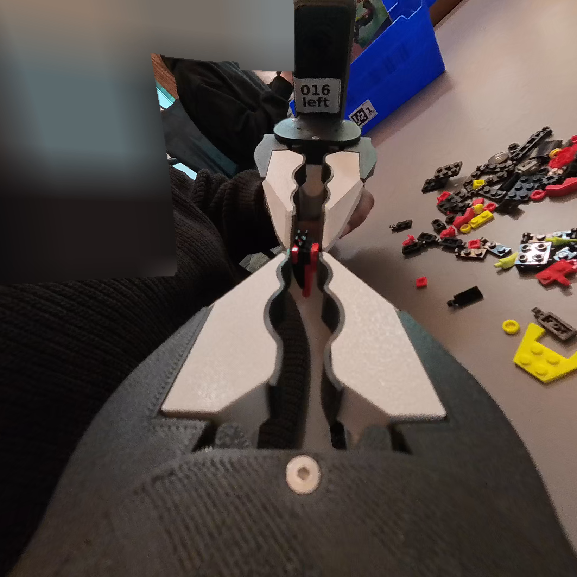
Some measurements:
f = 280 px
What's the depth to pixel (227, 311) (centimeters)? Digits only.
9.4
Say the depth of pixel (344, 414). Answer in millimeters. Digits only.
74
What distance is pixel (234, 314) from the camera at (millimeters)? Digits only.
93
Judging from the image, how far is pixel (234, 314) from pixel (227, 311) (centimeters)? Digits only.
0.3
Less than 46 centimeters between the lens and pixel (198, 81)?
No.
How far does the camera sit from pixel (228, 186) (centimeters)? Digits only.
40.6
